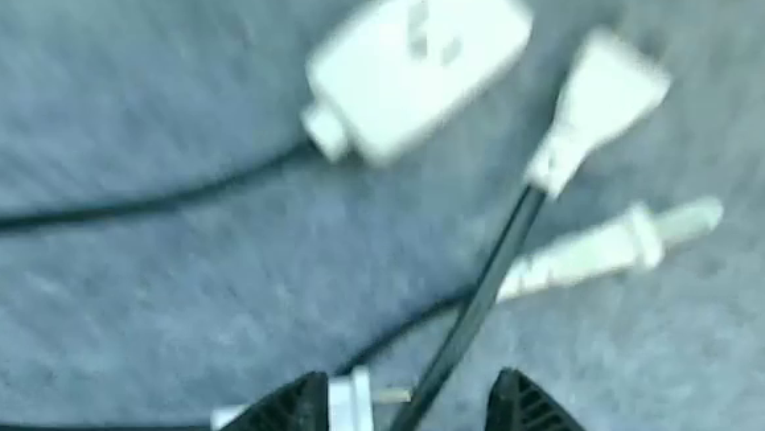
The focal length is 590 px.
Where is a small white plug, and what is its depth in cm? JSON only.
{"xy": [615, 85], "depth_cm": 15.4}
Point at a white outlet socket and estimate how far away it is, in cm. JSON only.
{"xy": [441, 32], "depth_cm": 14.3}
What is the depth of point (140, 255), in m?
0.16
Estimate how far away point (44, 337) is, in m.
0.17
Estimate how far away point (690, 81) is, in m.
0.16
